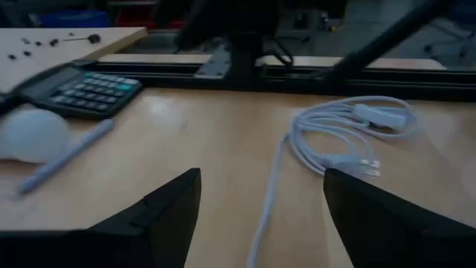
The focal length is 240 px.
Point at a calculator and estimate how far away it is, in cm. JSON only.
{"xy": [82, 94], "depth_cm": 36.8}
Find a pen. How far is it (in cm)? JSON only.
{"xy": [45, 172], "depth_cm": 25.3}
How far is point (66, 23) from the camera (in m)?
2.328
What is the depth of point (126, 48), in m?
0.772
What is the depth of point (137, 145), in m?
0.293
